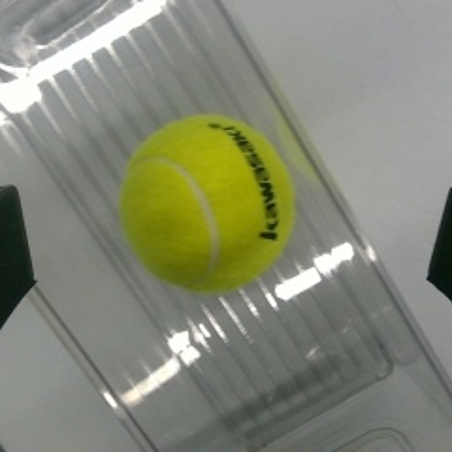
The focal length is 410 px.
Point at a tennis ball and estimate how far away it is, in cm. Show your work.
Position in the image: (206, 202)
Endpoints: (206, 115), (206, 290)
Apparent size = 290 - 115 = 175 px
True size ~ 6.0 cm
Distance from the camera = focal length * true size / apparent size = 410 * 6.0 / 175 = 14.1 cm
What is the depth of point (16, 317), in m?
0.206
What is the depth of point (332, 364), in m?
0.211
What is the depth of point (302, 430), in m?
0.217
